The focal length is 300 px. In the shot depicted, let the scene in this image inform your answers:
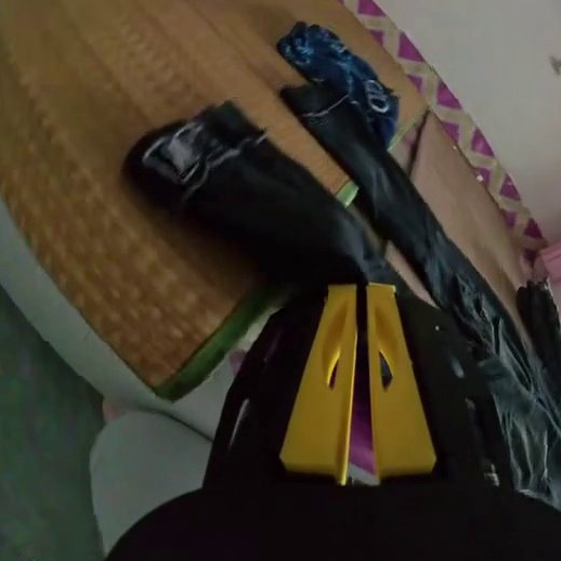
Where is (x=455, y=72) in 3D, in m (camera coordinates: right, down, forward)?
(1.045, -1.391, 1.499)

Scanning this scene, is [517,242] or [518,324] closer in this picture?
[518,324]

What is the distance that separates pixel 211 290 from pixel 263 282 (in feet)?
0.13

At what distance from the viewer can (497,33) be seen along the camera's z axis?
120.1cm

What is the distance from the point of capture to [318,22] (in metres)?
0.77

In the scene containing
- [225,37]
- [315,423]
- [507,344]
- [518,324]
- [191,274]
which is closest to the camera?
[315,423]

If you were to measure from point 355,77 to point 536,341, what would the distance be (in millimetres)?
946

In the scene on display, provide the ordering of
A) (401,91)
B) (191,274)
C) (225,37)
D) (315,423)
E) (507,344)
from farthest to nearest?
1. (401,91)
2. (507,344)
3. (225,37)
4. (191,274)
5. (315,423)

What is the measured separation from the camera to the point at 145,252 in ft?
0.61

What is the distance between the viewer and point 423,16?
1369 mm

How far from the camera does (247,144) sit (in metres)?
0.25

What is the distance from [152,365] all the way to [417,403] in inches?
6.81

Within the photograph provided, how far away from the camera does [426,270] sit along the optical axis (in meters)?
0.42

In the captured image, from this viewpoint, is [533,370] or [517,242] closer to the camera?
[533,370]

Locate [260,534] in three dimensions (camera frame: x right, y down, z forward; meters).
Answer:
(-0.007, 0.046, 0.046)

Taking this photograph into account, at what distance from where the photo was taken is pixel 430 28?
1.40 meters

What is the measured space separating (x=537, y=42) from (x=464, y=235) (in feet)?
5.85

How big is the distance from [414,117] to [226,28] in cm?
88.5

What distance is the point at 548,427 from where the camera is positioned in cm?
43.5

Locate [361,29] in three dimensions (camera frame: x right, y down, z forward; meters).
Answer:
(0.352, -1.408, 1.345)

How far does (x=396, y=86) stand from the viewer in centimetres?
110.5

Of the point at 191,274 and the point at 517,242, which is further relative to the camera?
the point at 517,242

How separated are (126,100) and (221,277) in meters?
0.17
